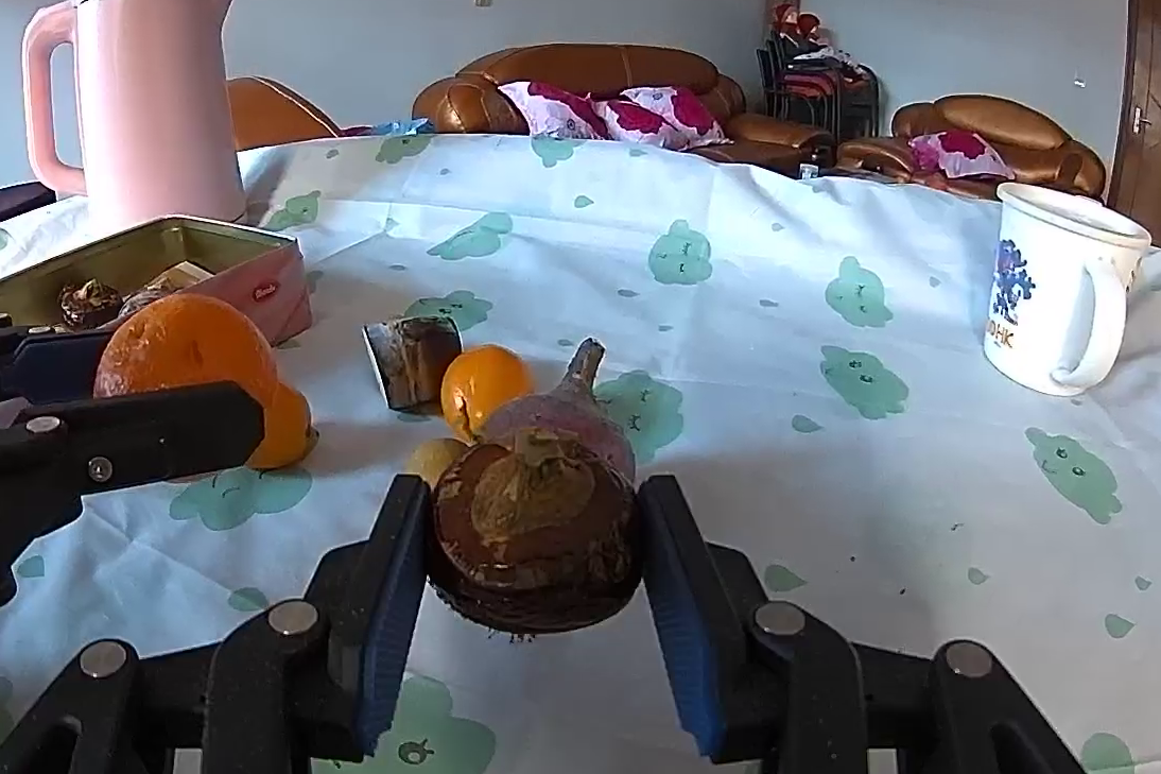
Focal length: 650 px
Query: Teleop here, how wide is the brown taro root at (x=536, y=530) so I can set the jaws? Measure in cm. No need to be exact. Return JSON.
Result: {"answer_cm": 3}
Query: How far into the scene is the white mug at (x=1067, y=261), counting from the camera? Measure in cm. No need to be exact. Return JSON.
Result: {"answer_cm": 24}
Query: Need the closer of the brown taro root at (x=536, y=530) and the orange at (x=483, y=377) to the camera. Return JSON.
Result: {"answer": "brown taro root"}
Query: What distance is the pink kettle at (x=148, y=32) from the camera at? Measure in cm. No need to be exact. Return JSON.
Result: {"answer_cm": 39}
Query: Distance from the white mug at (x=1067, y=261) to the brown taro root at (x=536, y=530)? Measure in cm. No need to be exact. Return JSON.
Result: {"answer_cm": 31}
